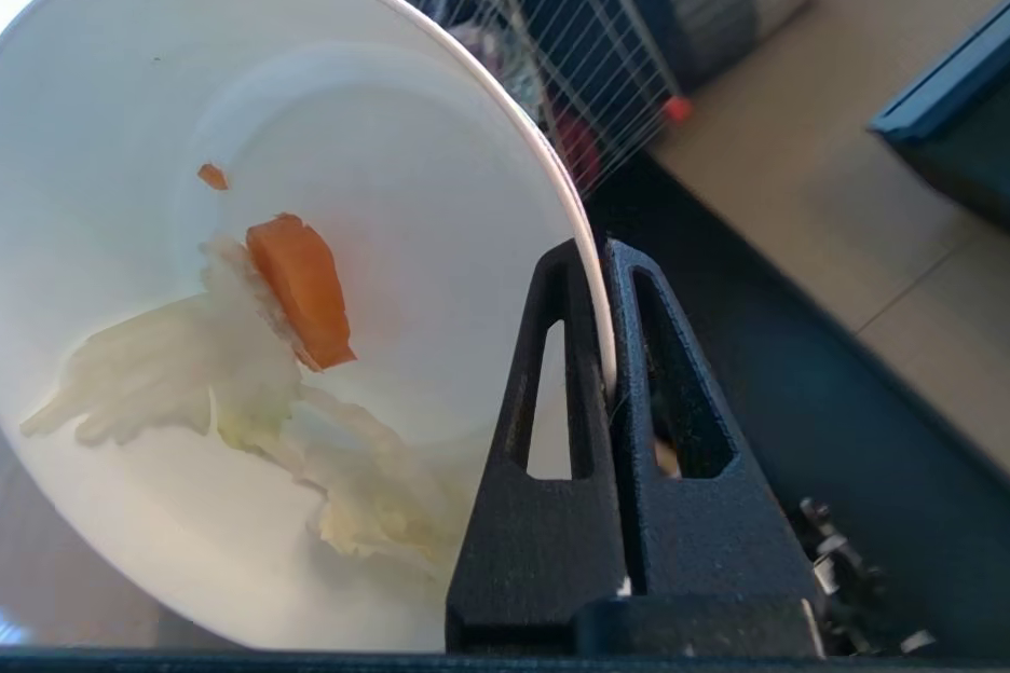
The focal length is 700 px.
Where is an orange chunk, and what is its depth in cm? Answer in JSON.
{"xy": [300, 288], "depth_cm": 15.4}
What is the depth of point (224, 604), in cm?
14.3
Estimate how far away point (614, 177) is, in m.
1.233
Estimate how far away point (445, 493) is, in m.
0.158
